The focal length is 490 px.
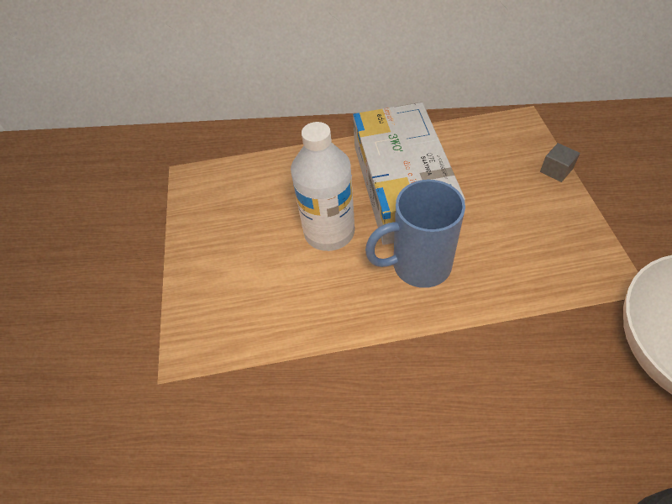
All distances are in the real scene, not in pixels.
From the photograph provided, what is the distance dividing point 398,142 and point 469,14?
0.390m

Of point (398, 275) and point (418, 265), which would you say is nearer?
point (418, 265)

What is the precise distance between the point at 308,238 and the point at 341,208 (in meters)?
0.076

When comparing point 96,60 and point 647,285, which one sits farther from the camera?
point 96,60

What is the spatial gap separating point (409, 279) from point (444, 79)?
561mm

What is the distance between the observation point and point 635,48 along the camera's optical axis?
91.1 centimetres

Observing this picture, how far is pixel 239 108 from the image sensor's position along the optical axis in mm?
1034

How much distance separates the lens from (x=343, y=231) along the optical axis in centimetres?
59.7

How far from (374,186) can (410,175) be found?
0.046 m

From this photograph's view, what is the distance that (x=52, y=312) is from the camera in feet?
1.963

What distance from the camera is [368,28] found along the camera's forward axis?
0.886 metres

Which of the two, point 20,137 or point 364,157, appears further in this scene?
point 20,137

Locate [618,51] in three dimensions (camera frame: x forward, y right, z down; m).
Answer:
(0.917, 0.531, -0.376)

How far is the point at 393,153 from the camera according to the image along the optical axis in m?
0.623

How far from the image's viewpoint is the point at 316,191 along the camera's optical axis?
1.735 ft

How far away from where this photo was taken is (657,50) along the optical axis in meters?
0.915

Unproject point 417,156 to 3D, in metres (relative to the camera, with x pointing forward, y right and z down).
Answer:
(0.617, 0.102, -0.120)
